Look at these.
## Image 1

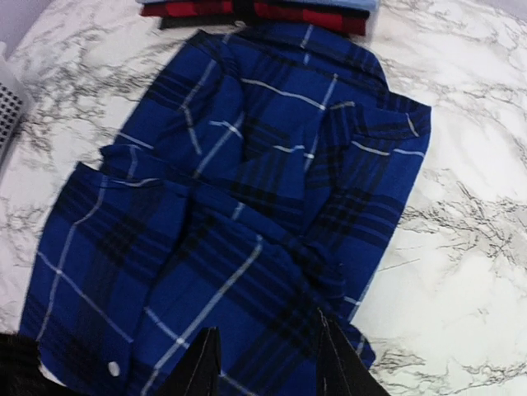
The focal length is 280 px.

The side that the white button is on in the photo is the left.
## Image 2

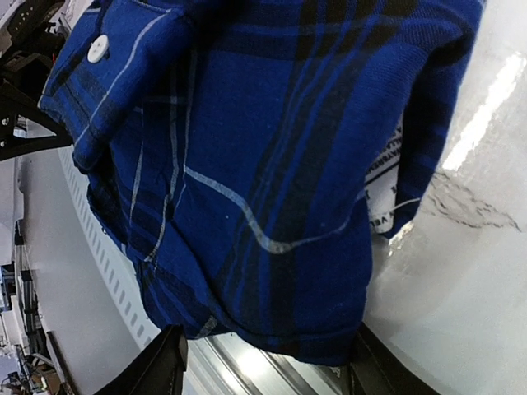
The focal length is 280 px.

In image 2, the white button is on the left.
